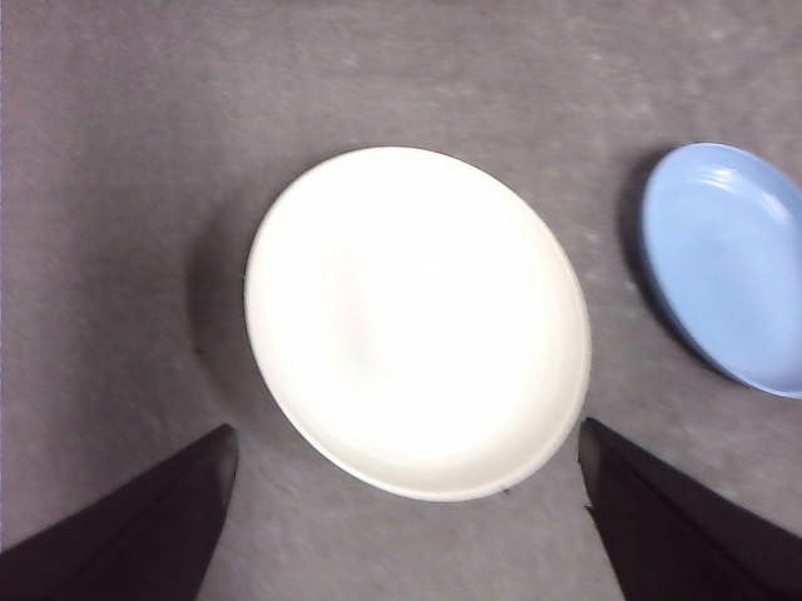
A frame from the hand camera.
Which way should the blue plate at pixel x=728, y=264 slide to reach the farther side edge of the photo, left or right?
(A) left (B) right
(A)
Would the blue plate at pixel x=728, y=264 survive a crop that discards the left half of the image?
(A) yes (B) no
(A)
